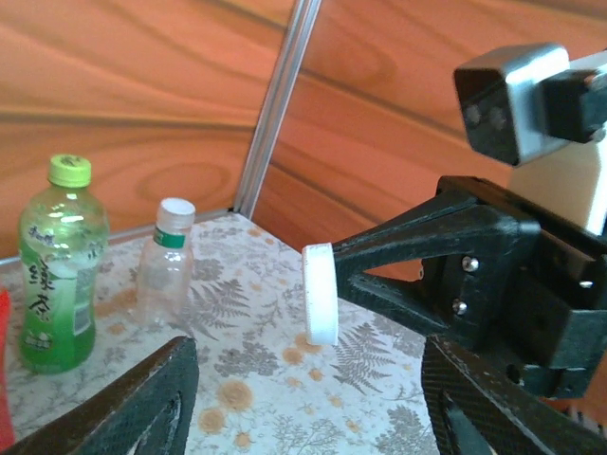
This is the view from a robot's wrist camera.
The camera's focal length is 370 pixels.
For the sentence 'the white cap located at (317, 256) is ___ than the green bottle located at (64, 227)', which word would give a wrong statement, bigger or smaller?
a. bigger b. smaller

a. bigger

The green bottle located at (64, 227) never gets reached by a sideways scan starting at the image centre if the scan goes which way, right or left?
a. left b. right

b. right

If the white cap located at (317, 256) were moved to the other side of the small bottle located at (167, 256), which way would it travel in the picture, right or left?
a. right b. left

b. left

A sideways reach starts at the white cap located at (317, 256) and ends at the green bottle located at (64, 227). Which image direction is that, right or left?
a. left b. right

a. left

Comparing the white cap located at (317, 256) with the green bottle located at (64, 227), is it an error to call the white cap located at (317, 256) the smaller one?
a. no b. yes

a. no

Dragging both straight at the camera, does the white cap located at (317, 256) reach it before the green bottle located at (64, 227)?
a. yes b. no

a. yes

